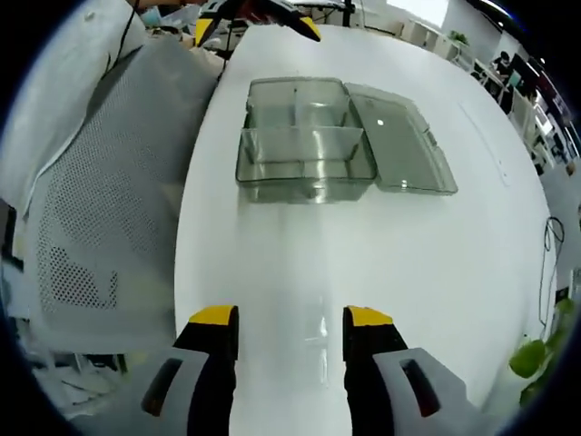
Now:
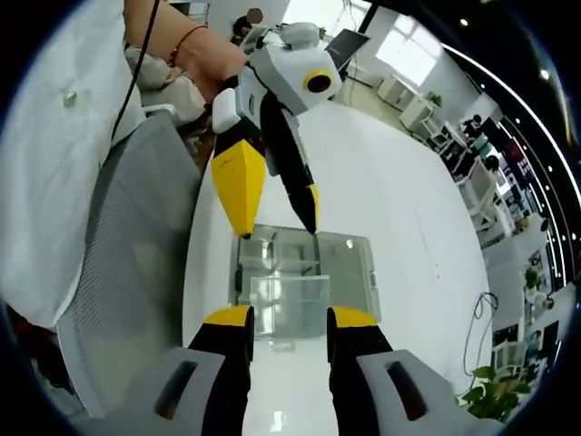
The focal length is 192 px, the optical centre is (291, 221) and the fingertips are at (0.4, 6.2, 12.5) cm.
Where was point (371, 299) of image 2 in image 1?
[436, 160]
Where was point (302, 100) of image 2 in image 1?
out of view
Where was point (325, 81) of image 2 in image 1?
out of view
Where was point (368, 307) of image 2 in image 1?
[432, 167]
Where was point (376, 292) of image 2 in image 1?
[440, 152]
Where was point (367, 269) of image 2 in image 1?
[420, 129]
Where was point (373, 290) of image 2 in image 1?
[435, 149]
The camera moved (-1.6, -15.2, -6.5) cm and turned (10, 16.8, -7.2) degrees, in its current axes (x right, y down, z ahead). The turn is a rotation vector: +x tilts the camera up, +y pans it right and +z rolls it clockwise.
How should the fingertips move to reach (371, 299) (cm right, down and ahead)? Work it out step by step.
Same point in image 1: (436, 160)
Lens distortion: too large to triangulate
Estimated depth ≈ 29.4 cm
Right of the camera ≈ 14.0 cm
Down from the camera ≈ 13.5 cm
From the fingertips = (right, down, depth) - fingertips = (14.0, 13.5, 29.4) - (0.4, 6.2, 12.5) = (13.6, 7.3, 16.9) cm
Between the fingers? no
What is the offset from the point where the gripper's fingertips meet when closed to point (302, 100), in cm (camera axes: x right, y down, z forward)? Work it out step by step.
Same point in image 1: out of view, so can't triangulate
Estimated depth ≈ 15.7 cm
Right of the camera ≈ 1.1 cm
Down from the camera ≈ -11.6 cm
From the fingertips = (right, down, depth) - fingertips = (1.1, -11.6, 15.7) - (0.4, 6.2, 12.5) = (0.7, -17.8, 3.2) cm
Between the fingers? no
